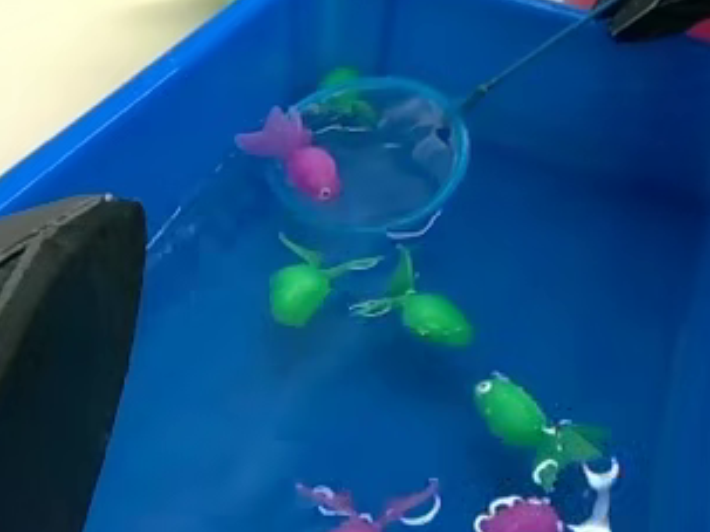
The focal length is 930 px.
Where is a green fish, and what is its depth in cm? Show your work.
Pixel: (514, 418)
Edges: (476, 406), (581, 463)
Apparent size = sqrt((581 - 476)**2 + (463 - 406)**2) = 119 px
Actual size ~ 3.3 cm
Distance from the camera = focal length * actual size / apparent size = 930 * 3.3 / 119 = 25.8 cm
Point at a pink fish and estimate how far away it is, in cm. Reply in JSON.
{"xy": [287, 141], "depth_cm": 33.1}
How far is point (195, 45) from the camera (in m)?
0.298
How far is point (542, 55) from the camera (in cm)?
35.6
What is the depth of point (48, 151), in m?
0.245
